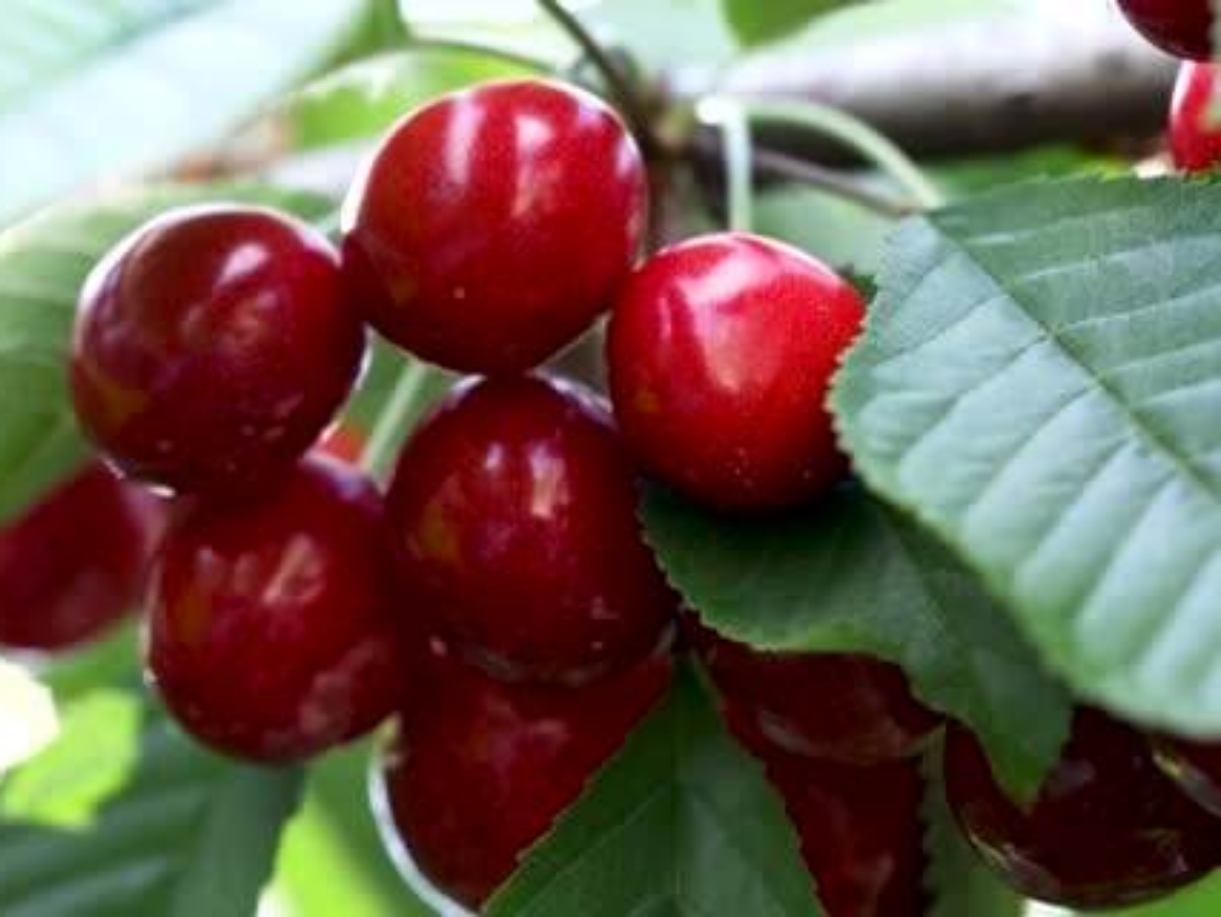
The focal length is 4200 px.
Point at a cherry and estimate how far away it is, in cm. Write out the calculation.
Position in the image: (525, 534)
Edges: (457, 388), (597, 674)
Size in the image = √((597 - 457)² + (674 - 388)²) = 318 px
Actual size ≈ 2.4 cm
Distance from the camera = focal length × actual size / size in the image = 4200 × 2.4 / 318 = 31.7 cm
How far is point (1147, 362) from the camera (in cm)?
28.0
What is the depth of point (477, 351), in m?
0.31
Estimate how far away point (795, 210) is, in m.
0.41
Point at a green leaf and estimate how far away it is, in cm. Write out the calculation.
Position in the image: (869, 611)
Edges: (646, 494), (1067, 714)
Size in the image = √((1067 - 646)² + (714 - 494)²) = 475 px
Actual size ≈ 3.3 cm
Distance from the camera = focal length × actual size / size in the image = 4200 × 3.3 / 475 = 29.2 cm
